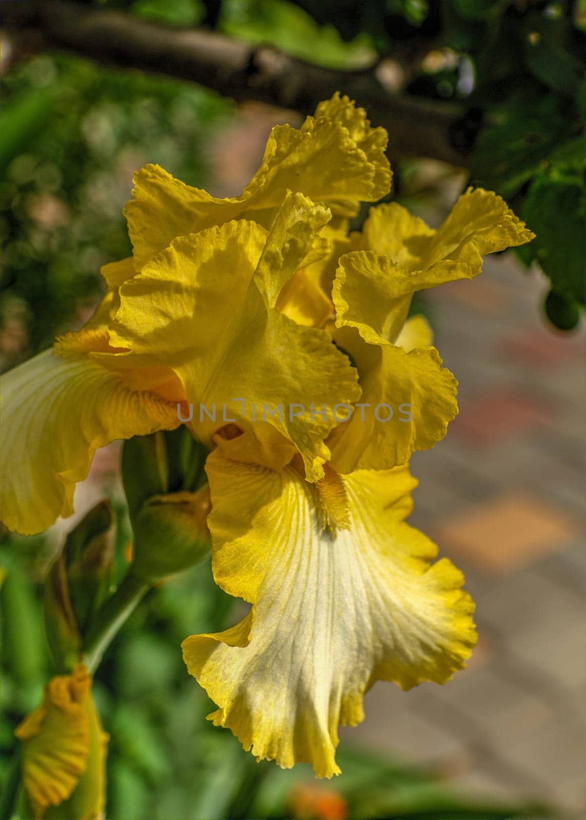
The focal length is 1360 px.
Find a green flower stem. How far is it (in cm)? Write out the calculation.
Pixel: (113, 617)
Endpoints: (85, 665), (139, 576)
Apparent span = sqrt((139 - 85)**2 + (665 - 576)**2) = 104 px
True span ~ 2.7 cm
Distance = focal length * true span / apparent span = 1360 * 2.7 / 104 = 35.3 cm
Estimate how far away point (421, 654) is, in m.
0.321
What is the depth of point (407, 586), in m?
0.323
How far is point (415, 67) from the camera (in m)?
0.456
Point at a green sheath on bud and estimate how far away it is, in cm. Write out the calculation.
Pixel: (170, 534)
Endpoints: (140, 576), (206, 485)
Apparent span = sqrt((206 - 140)**2 + (576 - 485)**2) = 112 px
True span ~ 2.7 cm
Distance = focal length * true span / apparent span = 1360 * 2.7 / 112 = 32.8 cm
